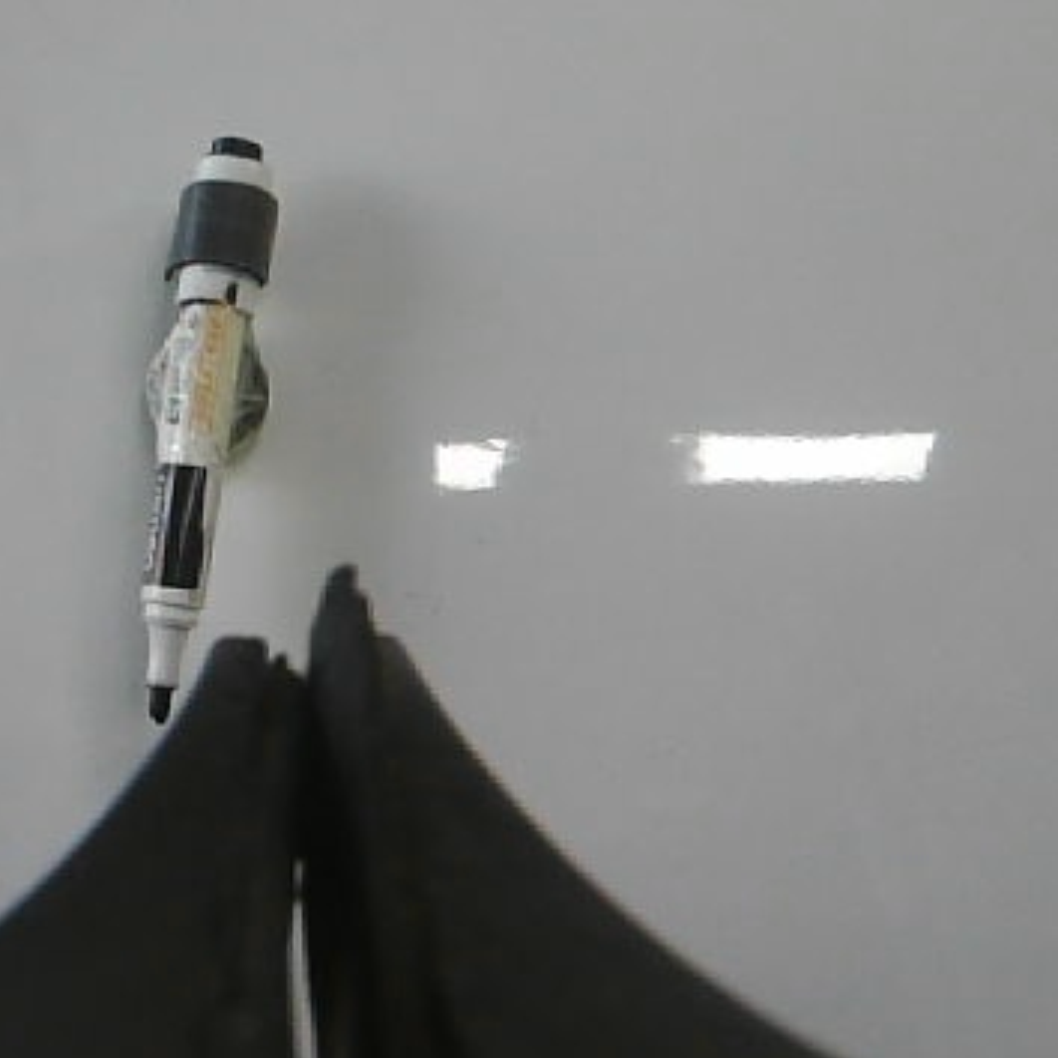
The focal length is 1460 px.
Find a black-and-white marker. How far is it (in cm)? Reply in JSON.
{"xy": [195, 428], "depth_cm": 34.0}
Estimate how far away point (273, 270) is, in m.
0.374
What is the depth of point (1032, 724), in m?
0.355
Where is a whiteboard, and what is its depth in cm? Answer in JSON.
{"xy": [850, 115], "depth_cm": 37.9}
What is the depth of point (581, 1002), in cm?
7.0
